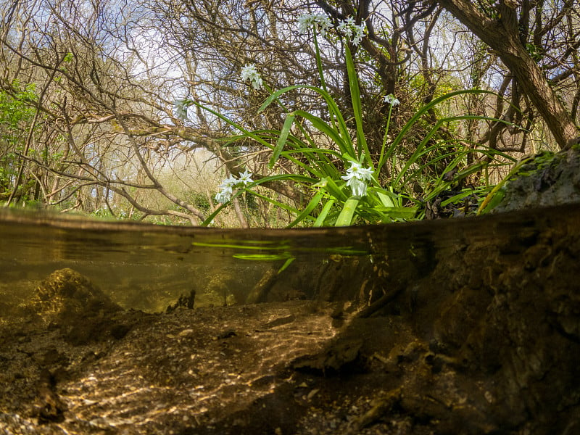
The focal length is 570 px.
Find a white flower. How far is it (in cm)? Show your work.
Pixel: (315, 22)
Edge pixels: (298, 22), (331, 24)
Apparent span = sqrt((331 - 298)^2 + (24 - 22)^2) = 33 px
True span ≈ 4.7 cm
Distance from the camera = focal length * true span / apparent span = 570 * 4.7 / 33 = 81.2 cm
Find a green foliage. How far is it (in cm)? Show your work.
Pixel: (357, 159)
Edge pixels: (180, 110), (484, 165)
Apparent span = sqrt((484 - 180)^2 + (165 - 110)^2) = 309 px
True span ≈ 40.6 cm
Distance from the camera = focal length * true span / apparent span = 570 * 40.6 / 309 = 74.9 cm
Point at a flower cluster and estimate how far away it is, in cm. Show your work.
Pixel: (232, 185)
Edge pixels: (215, 199), (250, 172)
Apparent span = sqrt((250 - 215)^2 + (199 - 172)^2) = 44 px
True span ≈ 5.0 cm
Distance from the camera = focal length * true span / apparent span = 570 * 5.0 / 44 = 64.8 cm
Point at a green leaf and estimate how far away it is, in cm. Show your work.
Pixel: (282, 139)
Edge pixels: (270, 168), (292, 113)
Apparent span = sqrt((292 - 270)^2 + (168 - 113)^2) = 59 px
True span ≈ 6.0 cm
Distance from the camera = focal length * true span / apparent span = 570 * 6.0 / 59 = 58.0 cm
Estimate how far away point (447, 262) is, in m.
0.51
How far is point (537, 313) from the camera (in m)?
0.47
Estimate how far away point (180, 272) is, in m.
0.55
